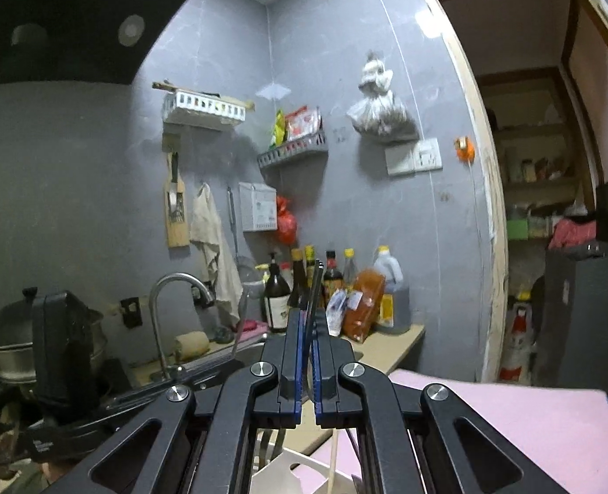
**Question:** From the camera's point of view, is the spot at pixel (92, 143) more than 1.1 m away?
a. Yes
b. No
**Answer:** b

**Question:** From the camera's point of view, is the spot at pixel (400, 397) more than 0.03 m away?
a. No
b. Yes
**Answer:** b

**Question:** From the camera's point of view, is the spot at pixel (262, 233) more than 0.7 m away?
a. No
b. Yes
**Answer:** b

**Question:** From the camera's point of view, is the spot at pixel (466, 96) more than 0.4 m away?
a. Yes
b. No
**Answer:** a

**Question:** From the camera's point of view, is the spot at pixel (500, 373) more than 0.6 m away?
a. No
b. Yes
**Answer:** b

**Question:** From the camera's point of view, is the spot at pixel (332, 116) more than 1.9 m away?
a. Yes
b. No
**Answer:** b

